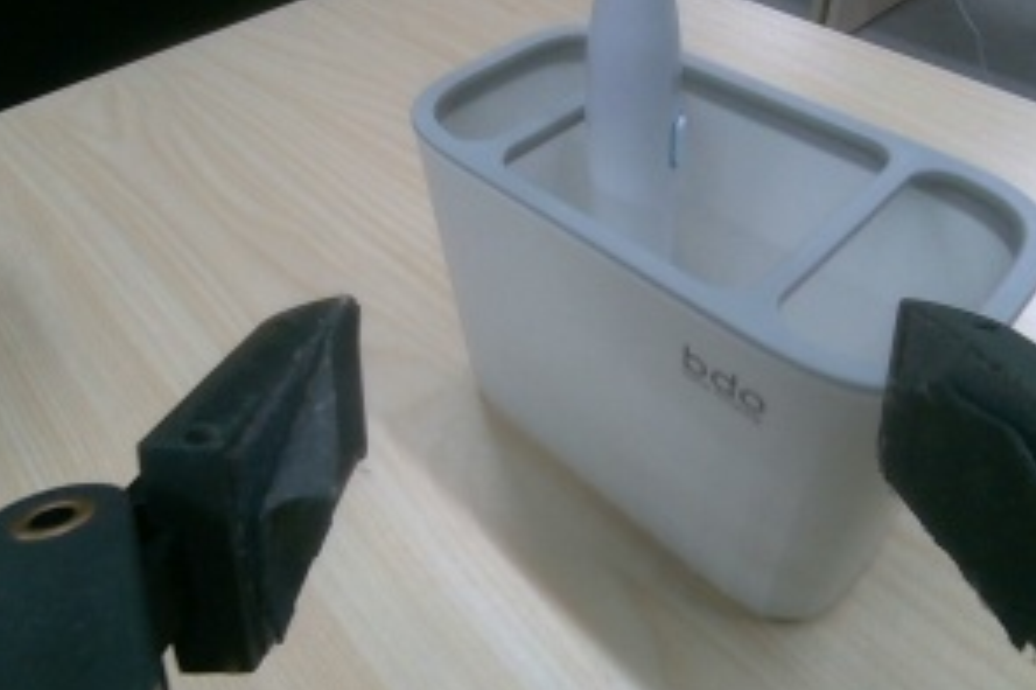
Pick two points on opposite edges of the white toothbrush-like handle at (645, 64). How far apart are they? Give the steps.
Real size ≈ 2.2 cm
Edge pixels: (589, 64), (680, 64)
Size in pixels = 680 - 589 = 91 px
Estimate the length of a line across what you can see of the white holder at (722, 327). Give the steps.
Real size ≈ 13.0 cm
Edge pixels: (548, 446), (828, 110)
Size in pixels = √((828 - 548)² + (446 - 110)²) = 437 px
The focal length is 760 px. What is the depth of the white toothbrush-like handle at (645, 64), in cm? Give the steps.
Distance = focal length × real size / size in pixels = 760 × 2.2 / 91 = 18.4 cm
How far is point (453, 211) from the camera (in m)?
0.202
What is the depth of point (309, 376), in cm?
8.2
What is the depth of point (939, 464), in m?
0.086
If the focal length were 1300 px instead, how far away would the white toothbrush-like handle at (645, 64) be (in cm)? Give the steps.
Distance = focal length × real size / size in pixels = 1300 × 2.2 / 91 = 31.4 cm
